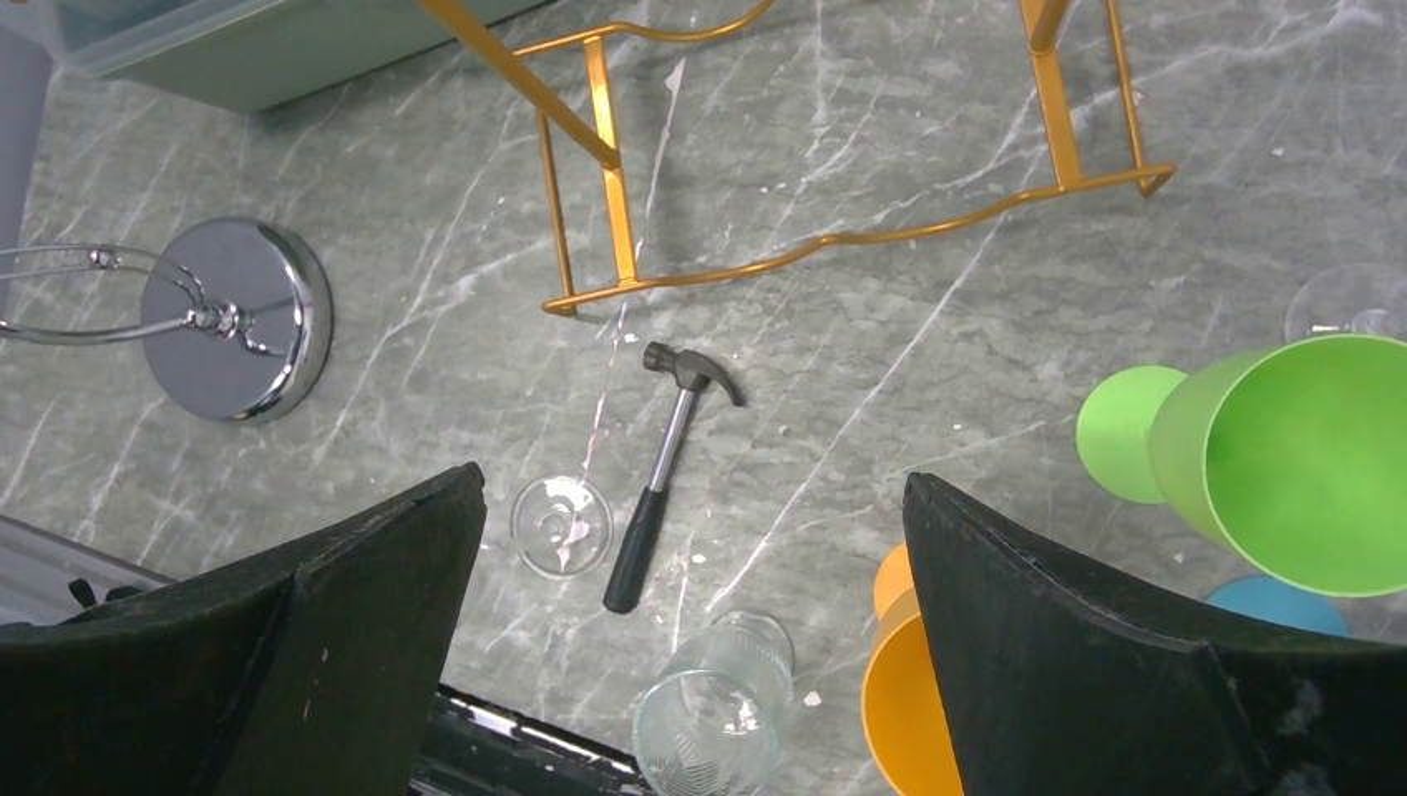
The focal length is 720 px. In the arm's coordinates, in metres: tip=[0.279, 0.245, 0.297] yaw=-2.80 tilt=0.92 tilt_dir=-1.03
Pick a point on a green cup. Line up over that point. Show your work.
Green cup: pixel (1258, 443)
Going straight down, the gripper lands at: (829, 437)
Gap right in the picture ~ 0.192 m
Gap up in the picture ~ 0.002 m
Picture right, in the arm's axes = (cos(yaw), sin(yaw)) = (cos(-2.80), sin(-2.80)) = (-0.942, -0.335)
Picture up, in the arm's axes = (-sin(yaw), cos(yaw)) = (0.335, -0.942)
Move = gap right * picture right + gap up * picture up = 0.192 * (-0.942, -0.335) + 0.002 * (0.335, -0.942) = (-0.180, -0.066) m
Goal = tip + move = (0.279, 0.245) + (-0.180, -0.066) = (0.099, 0.179) m
Distance to move = sqrt((-0.180)**2 + (-0.066)**2) = 0.192 m
Lined up before the move (within 0.02 m)? 0.192 >= 0.02, so no
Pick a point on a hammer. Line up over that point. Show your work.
Hammer: pixel (686, 365)
Going straight down, the gripper lands at: (829, 437)
Gap right in the picture ~ -0.083 m
Gap up in the picture ~ 0.042 m
Picture right, in the arm's axes = (cos(yaw), sin(yaw)) = (cos(-2.80), sin(-2.80)) = (-0.942, -0.335)
Picture up, in the arm's axes = (-sin(yaw), cos(yaw)) = (0.335, -0.942)
Move = gap right * picture right + gap up * picture up = -0.083 * (-0.942, -0.335) + 0.042 * (0.335, -0.942) = (0.092, -0.012) m
Goal = tip + move = (0.279, 0.245) + (0.092, -0.012) = (0.371, 0.233) m
Distance to move = sqrt(0.092**2 + (-0.012)**2) = 0.093 m
Lined up before the move (within 0.02 m)? 0.093 >= 0.02, so no
